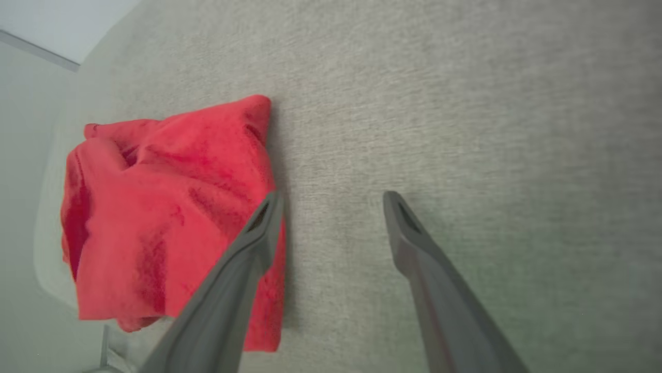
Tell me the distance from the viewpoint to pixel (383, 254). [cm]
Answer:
12.1 centimeters.
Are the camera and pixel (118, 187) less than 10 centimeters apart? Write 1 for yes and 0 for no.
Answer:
0
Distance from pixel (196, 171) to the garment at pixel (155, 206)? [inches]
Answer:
1.5 inches.
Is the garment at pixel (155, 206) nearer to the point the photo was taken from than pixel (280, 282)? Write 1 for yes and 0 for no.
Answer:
0
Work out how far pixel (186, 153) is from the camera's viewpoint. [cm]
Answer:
16.0 centimeters.
